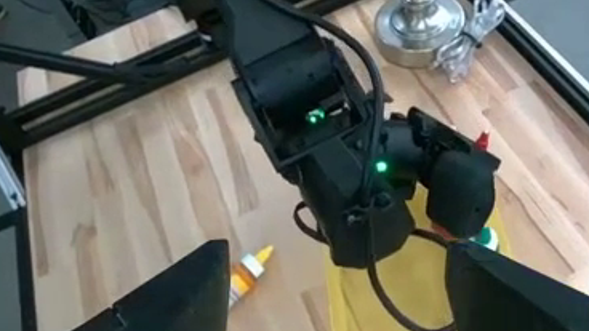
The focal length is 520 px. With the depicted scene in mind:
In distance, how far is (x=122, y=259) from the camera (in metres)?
0.667

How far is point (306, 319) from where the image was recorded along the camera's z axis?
0.574 m

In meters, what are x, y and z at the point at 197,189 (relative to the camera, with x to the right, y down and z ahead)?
(-0.131, 0.033, 0.703)

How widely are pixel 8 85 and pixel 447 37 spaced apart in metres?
0.816

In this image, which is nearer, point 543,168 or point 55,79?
point 543,168

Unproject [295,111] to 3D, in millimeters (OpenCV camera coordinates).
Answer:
(1, -38, 370)

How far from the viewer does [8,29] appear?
2.273 meters

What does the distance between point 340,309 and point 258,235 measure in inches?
5.53

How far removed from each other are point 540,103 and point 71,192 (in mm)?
654

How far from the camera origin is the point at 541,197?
23.36 inches

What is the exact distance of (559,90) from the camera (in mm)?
662

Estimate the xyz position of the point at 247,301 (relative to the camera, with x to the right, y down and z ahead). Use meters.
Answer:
(-0.055, 0.158, 0.601)

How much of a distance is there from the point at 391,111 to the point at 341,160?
14.56 inches

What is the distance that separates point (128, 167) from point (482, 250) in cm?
70.7

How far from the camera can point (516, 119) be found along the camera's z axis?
0.658 meters

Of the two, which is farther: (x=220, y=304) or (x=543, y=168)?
(x=543, y=168)

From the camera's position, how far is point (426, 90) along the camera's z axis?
2.338 feet

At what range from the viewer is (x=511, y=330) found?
8.4cm

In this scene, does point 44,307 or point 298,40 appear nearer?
point 298,40

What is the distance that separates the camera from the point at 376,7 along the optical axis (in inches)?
32.31

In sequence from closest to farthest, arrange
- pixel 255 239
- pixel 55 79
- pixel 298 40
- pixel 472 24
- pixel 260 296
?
pixel 298 40 < pixel 260 296 < pixel 255 239 < pixel 472 24 < pixel 55 79

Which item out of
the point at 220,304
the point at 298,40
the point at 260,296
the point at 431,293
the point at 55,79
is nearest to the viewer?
the point at 220,304

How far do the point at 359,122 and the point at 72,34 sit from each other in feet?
6.636
